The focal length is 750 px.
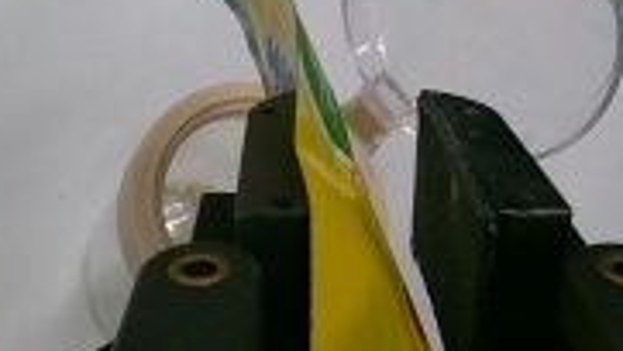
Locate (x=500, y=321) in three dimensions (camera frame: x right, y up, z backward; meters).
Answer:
(0.020, -0.016, -0.081)

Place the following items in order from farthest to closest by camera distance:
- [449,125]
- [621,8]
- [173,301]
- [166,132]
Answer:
[166,132] > [621,8] > [449,125] > [173,301]

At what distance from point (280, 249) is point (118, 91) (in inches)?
9.63

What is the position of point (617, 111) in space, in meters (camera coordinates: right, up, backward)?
(0.172, 0.036, -0.424)

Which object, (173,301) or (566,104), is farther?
(566,104)

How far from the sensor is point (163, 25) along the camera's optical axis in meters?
0.329

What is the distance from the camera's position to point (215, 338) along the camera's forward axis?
0.214 ft

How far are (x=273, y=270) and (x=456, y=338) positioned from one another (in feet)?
0.075

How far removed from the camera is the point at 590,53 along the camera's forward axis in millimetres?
187

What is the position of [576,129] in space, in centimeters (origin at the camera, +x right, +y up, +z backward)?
(6.8, 1.2, -19.3)

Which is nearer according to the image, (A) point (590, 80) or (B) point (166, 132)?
(A) point (590, 80)

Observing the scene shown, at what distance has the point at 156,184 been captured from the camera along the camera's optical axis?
206 millimetres

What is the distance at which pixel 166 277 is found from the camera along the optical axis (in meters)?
0.074

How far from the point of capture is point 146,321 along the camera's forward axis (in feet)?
0.221

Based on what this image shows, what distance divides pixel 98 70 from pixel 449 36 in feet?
0.531

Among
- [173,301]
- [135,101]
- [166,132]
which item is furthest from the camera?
[135,101]

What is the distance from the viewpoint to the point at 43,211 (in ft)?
0.922

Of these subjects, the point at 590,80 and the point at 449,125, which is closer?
the point at 449,125

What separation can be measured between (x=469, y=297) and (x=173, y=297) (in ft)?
0.107

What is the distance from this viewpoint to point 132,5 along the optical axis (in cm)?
32.6

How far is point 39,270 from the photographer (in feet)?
0.899

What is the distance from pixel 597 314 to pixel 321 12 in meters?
0.314

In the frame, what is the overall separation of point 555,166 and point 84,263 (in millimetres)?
242
